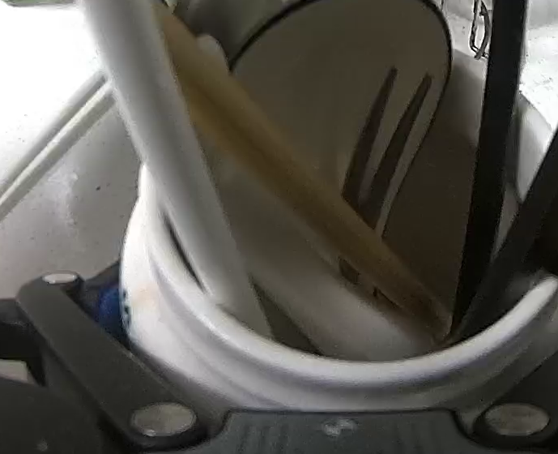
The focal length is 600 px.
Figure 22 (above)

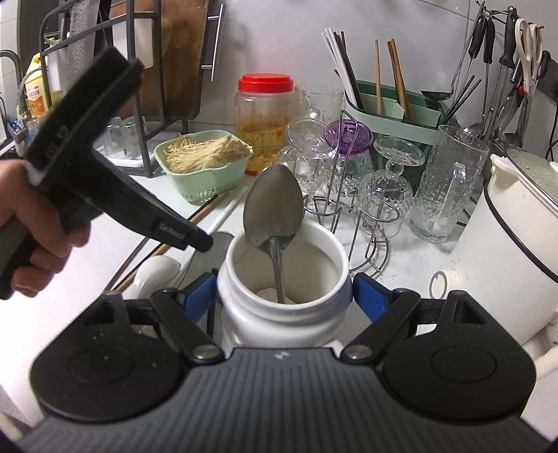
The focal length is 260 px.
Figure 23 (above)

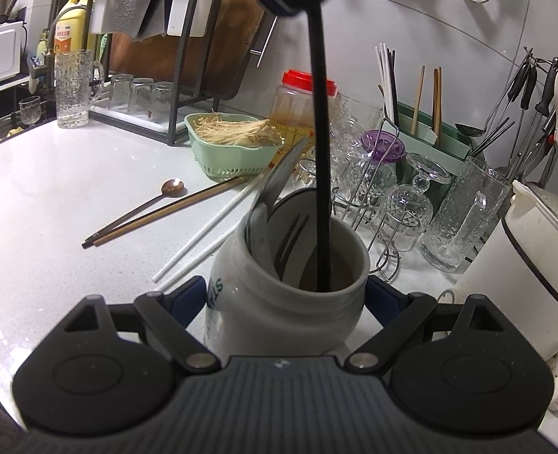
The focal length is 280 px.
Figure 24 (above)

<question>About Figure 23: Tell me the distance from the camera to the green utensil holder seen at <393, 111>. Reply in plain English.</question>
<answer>The depth of the green utensil holder seen at <393, 111> is 349 millimetres.</answer>
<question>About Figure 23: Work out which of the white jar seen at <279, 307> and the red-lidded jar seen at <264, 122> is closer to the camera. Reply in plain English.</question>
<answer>Of the white jar seen at <279, 307> and the red-lidded jar seen at <264, 122>, the camera is closer to the white jar.</answer>
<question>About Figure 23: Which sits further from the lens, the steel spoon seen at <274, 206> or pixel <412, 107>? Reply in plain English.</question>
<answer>Depth comparison of pixel <412, 107> and the steel spoon seen at <274, 206>: the farther is pixel <412, 107>.</answer>
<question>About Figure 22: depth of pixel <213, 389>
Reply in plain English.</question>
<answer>Pixel <213, 389> is at a depth of 80 millimetres.</answer>
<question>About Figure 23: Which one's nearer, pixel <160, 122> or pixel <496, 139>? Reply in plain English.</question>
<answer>In the depth comparison of pixel <160, 122> and pixel <496, 139>, the closer one is pixel <496, 139>.</answer>
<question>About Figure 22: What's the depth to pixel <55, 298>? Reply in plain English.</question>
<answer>Along the camera's viewing axis, pixel <55, 298> is 87 millimetres out.</answer>
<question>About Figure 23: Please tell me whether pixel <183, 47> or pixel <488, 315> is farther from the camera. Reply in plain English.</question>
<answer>Out of pixel <183, 47> and pixel <488, 315>, the one further from the camera is pixel <183, 47>.</answer>
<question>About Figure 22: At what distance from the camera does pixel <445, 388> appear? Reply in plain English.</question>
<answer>The z-distance from the camera to pixel <445, 388> is 76 millimetres.</answer>
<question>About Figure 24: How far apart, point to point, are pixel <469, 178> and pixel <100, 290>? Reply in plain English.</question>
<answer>Measured point to point, pixel <469, 178> and pixel <100, 290> are 433 millimetres apart.</answer>
